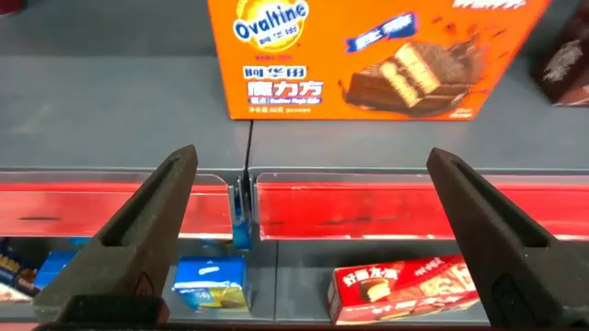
Depth of the point at (282, 305) from the viewer?
20.4in
Depth of the orange box at (368, 55) from the viewer?
7.5in
Depth of the point at (117, 197) from the viewer?
7.6in
Depth of the point at (546, 243) from the viewer?
3.0in
Depth of the point at (67, 134) from the viewer?
8.2in
Depth of the point at (545, 296) from the viewer?
2.6in
How much distance separates the camera from the point at (223, 273)?
16.9in
Along the viewing direction, how far away is the point at (187, 63)?
10.1in
